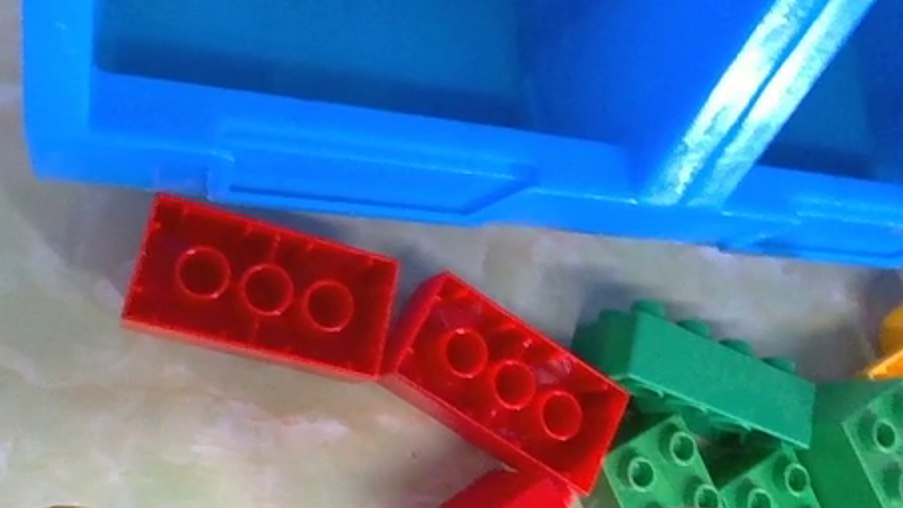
- Measuring in pixels up from the bottom edge of the photo, is the green brick located at 652,475 at a lesser height than the red lego located at 234,283?
- yes
- If the two objects switched spots, which would shift right in the camera's view, the red lego located at 234,283 or the green lego located at 874,463?
- the red lego
- With x increasing rightward in the image, would sorting the list [the green brick located at 652,475, the red lego located at 234,283] by ascending x leave it unchanged?
- no
- Counting sideways only, which of the green brick located at 652,475 or the green lego located at 874,463 sits farther from the left side of the frame?
- the green lego
